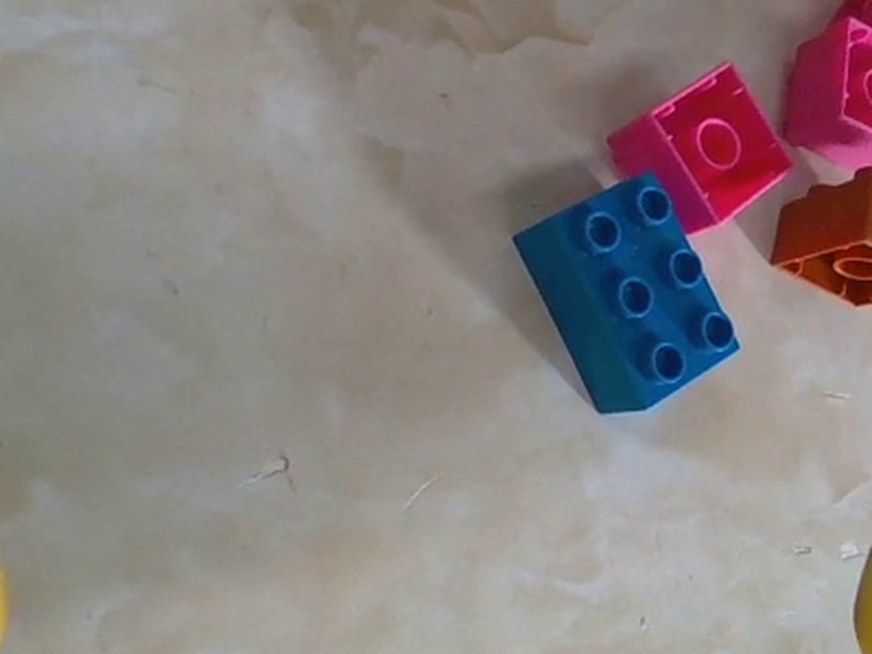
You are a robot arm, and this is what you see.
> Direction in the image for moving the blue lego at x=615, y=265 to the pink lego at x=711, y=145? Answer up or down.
up
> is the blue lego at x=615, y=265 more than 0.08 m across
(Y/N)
N.
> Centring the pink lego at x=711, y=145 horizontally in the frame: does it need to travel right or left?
left
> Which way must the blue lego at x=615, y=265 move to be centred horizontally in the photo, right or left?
left
